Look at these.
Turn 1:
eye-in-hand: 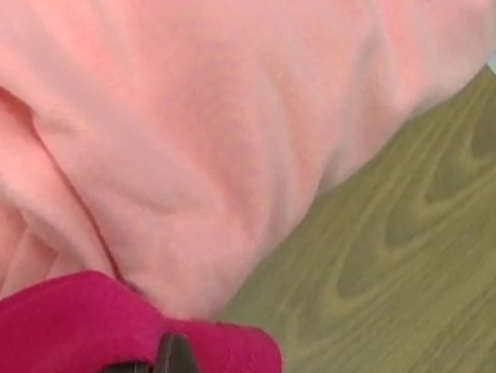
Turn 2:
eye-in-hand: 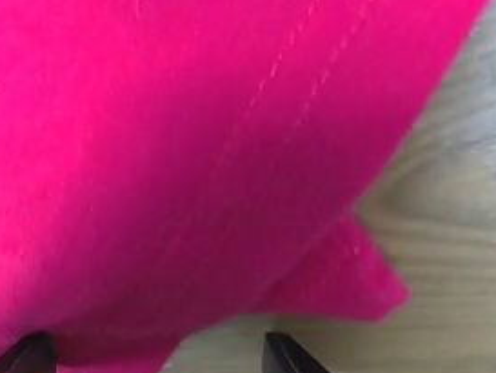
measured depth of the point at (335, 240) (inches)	5.3
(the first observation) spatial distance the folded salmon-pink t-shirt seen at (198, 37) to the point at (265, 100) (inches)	0.8
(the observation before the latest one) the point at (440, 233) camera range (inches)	10.5
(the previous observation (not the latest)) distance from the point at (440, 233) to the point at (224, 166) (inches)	5.1
